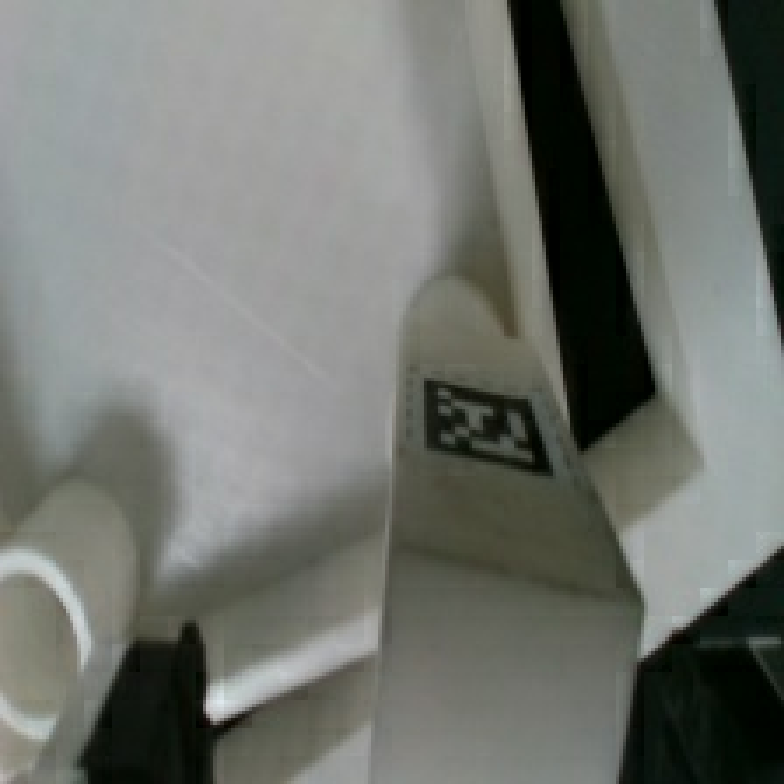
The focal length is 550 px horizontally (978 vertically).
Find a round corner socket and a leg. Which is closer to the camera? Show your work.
Round corner socket: pixel (43, 603), depth ≈ 15.9 cm
Leg: pixel (498, 526), depth ≈ 7.5 cm
Compare the depths: 7.5 < 15.9
Closer: leg
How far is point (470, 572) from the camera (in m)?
0.068
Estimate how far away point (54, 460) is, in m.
0.161
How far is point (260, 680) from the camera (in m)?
0.153
